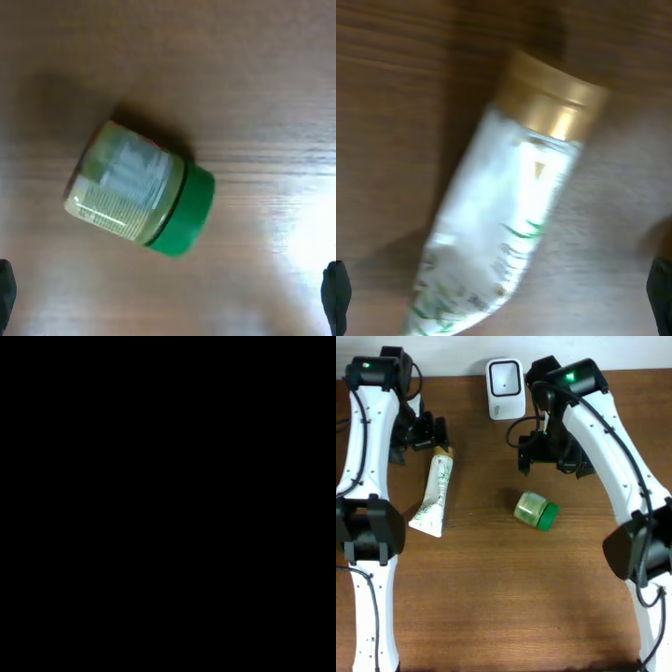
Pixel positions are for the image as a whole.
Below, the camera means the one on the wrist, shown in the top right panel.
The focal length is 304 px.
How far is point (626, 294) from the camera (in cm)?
27.2
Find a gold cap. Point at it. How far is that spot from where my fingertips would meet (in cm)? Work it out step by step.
Where the fingertips would meet: pixel (498, 276), depth ≈ 9.5 cm
Gold cap: pixel (551, 97), depth ≈ 12.2 cm
Ahead = object depth - fingertip depth = 12.2 - 9.5 = 2.7 cm
Right of the fingertips ≈ 2.1 cm
Down from the fingertips ≈ -6.2 cm
Total distance = √(ahead² + right² + down²) = √(2.7² + 2.1² + (-6.2)²) = 7.1 cm
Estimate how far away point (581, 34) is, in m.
0.158
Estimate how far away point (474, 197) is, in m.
0.162
